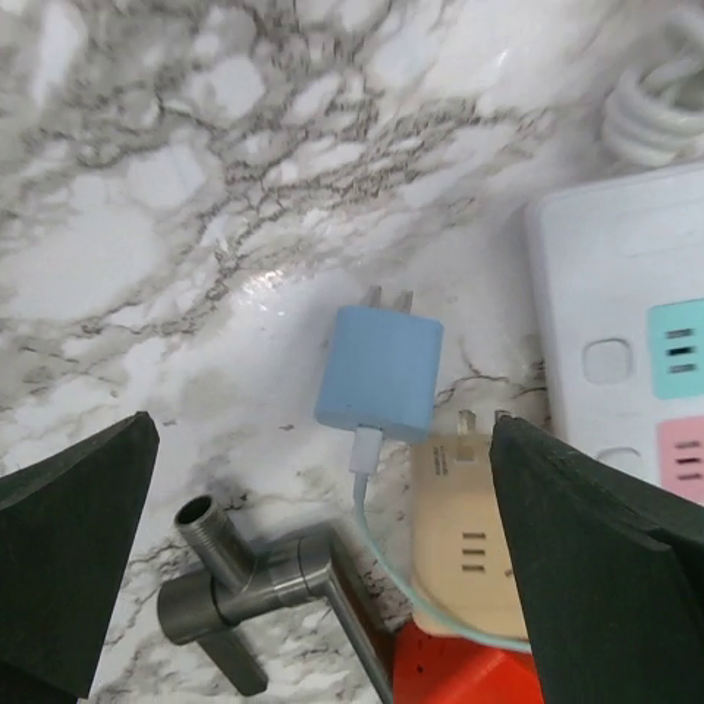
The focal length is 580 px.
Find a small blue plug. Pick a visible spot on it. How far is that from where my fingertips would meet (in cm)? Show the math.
Where the fingertips would meet: pixel (325, 431), depth ≈ 14.9 cm
Small blue plug: pixel (380, 377), depth ≈ 20.5 cm
Ahead = object depth - fingertip depth = 20.5 - 14.9 = 5.6 cm
Right of the fingertips ≈ 1.7 cm
Down from the fingertips ≈ -1.2 cm
Straight-line distance = √(ahead² + right² + down²) = √(5.6² + 1.7² + (-1.2)²) = 6.0 cm
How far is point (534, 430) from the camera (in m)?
0.129
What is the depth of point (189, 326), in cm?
24.7
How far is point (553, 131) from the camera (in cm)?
21.3
